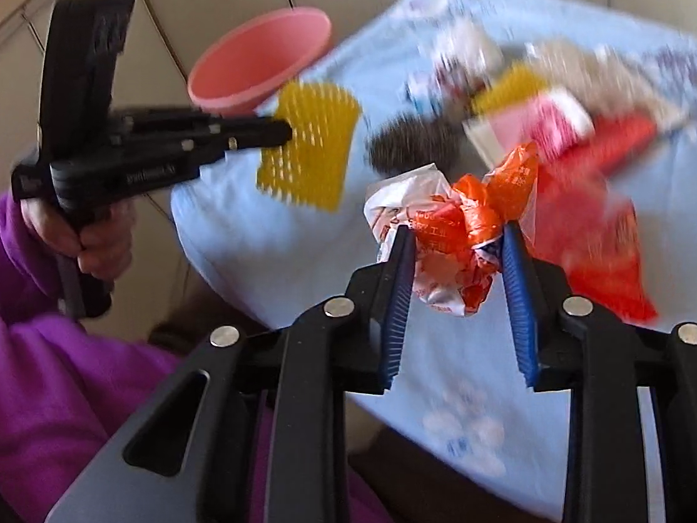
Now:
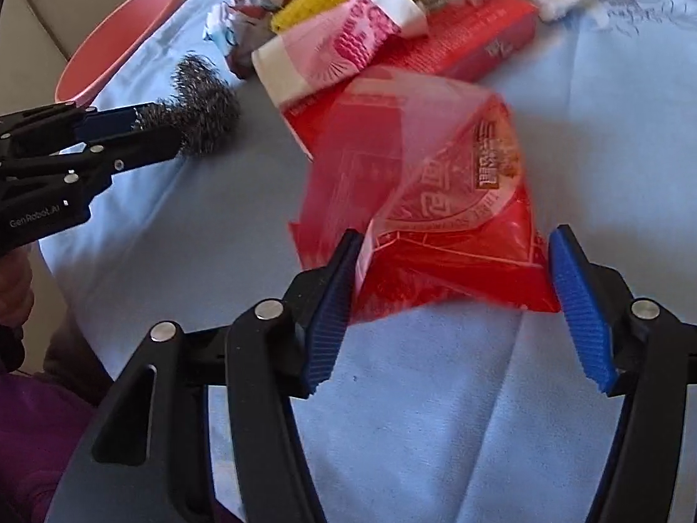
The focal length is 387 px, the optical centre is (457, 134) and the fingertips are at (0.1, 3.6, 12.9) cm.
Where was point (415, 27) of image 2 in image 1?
[589, 138]
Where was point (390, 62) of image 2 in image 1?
[569, 158]
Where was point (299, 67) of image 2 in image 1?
[505, 148]
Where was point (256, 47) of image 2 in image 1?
[462, 122]
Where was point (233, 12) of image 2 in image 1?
[439, 88]
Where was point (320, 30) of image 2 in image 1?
[517, 122]
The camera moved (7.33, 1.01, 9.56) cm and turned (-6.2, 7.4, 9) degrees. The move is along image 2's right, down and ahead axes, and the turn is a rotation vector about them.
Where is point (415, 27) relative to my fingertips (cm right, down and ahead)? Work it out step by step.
In image 1: (589, 138)
Lens distortion: small
Corrected for the turn = (589, 138) rotated by (6.2, -7.4, -9) degrees = (532, 80)
Shift in x = 532 - 415 = 117 px
Pixels from centre = 532 - 457 = 75 px
Depth = (focal length * move right - pixels from centre * move ahead) / shift = (387 * 7.33 - 75 * 9.56) / 117 = (2836.71 - 717) / 117 = 2119.71 / 117 = 18.1 cm
Right of the camera ≈ -2.0 cm
Down from the camera ≈ -5.2 cm
From the fingertips = (right, down, depth) - fingertips = (-2.0, -5.2, 18.1) - (0.1, 3.6, 12.9) = (-2.1, -8.8, 5.2) cm
Between the fingers? no
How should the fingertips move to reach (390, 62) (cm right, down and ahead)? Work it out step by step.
In image 1: (569, 158)
Lens distortion: small
Corrected for the turn = (569, 158) rotated by (6.2, -7.4, -9) degrees = (516, 103)
Shift in x = 516 - 390 = 126 px
Pixels from centre = 516 - 457 = 59 px
Depth = (focal length * move right - pixels from centre * move ahead) / shift = (387 * 7.33 - 59 * 9.56) / 126 = (2836.71 - 564.04) / 126 = 2272.67 / 126 = 18.0 cm
Right of the camera = (x - centre x) * depth / focal length = (390 - 457) * 18.0 / 387 = -3.1 cm
Down from the camera = (y - centre y) * depth / focal length = (62 - 134) * 18.0 / 387 = -3.3 cm
From the fingertips = (right, down, depth) - fingertips = (-3.1, -3.3, 18.0) - (0.1, 3.6, 12.9) = (-3.2, -6.9, 5.1) cm
Between the fingers? no
